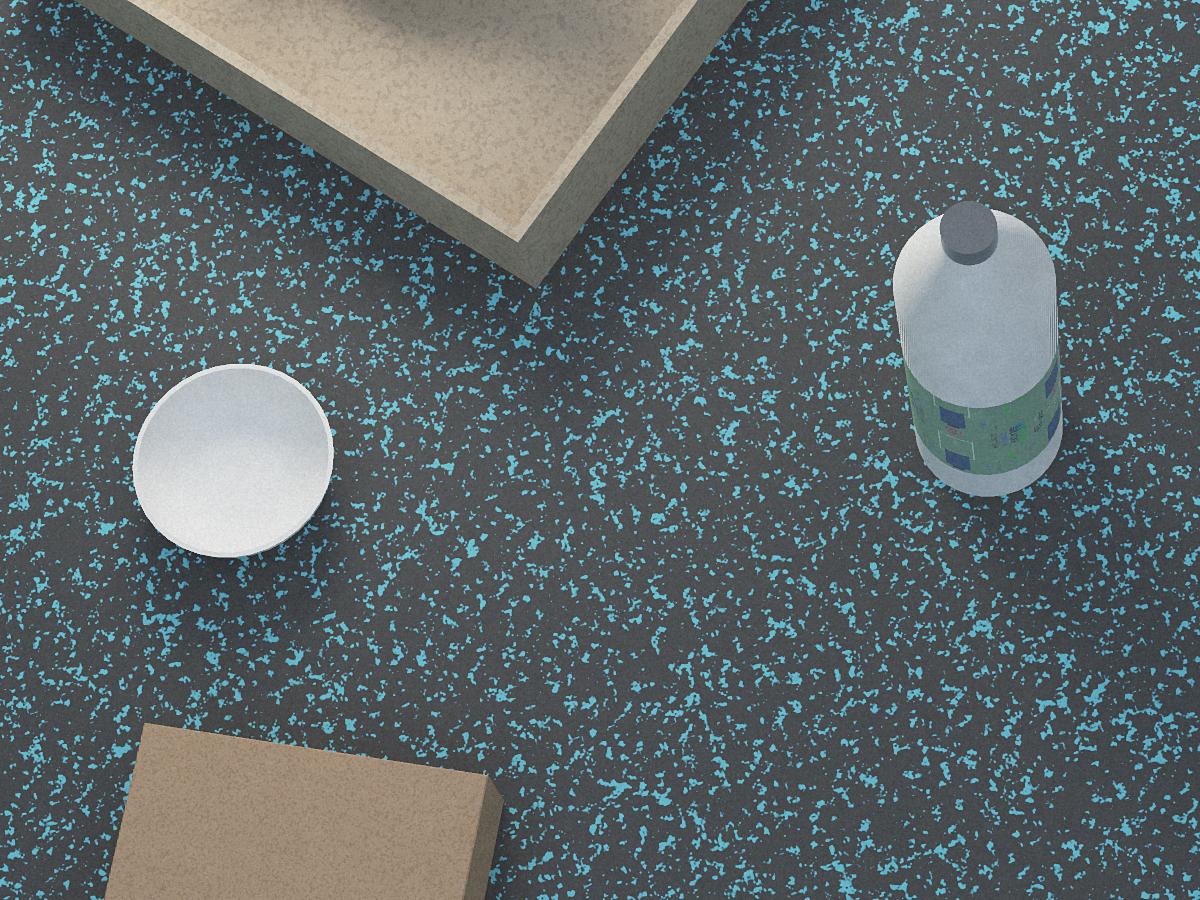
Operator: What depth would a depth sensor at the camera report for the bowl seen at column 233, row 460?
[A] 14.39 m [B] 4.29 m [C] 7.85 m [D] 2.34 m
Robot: D
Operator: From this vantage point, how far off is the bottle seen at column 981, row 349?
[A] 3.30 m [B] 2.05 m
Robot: B
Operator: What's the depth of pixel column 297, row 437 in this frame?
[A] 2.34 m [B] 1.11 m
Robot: A
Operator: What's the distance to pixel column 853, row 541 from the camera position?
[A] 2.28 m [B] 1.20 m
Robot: A
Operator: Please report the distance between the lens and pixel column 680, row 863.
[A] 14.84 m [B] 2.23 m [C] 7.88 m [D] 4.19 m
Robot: B
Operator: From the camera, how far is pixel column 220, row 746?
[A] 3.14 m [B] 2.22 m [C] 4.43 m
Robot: B
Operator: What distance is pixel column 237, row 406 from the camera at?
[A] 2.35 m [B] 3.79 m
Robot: A
